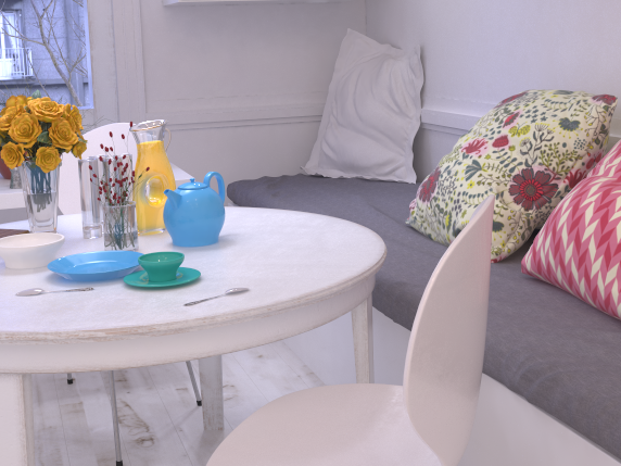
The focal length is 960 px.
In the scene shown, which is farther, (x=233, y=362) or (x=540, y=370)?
(x=233, y=362)

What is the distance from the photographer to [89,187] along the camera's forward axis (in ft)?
7.42

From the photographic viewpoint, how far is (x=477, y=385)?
1.43 metres

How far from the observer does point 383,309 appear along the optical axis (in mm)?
2381

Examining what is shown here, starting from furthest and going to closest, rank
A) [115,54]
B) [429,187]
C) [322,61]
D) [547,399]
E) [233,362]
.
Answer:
[322,61]
[115,54]
[233,362]
[429,187]
[547,399]

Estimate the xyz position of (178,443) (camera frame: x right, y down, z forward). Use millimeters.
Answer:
(-357, 569, 2675)

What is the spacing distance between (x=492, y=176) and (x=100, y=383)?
145 cm

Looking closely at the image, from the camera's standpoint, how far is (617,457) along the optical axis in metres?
1.60

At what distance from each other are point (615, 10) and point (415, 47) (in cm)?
137

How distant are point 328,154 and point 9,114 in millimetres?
2055

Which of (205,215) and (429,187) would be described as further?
(429,187)

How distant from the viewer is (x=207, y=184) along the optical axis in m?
2.21

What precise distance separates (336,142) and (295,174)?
409mm

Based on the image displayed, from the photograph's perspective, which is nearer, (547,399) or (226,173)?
(547,399)

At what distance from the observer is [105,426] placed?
9.24ft

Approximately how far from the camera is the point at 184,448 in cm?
265

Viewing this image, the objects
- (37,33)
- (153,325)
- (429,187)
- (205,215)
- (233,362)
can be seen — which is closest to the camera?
(153,325)

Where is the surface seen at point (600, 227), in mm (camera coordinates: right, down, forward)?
(605, -11, 1996)

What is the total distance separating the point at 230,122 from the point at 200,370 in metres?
1.81

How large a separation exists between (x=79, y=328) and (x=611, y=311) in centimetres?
106

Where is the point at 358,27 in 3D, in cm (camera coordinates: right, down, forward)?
(22, -95, 442)

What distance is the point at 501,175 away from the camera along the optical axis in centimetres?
256

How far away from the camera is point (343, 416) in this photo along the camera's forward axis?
1.68 m
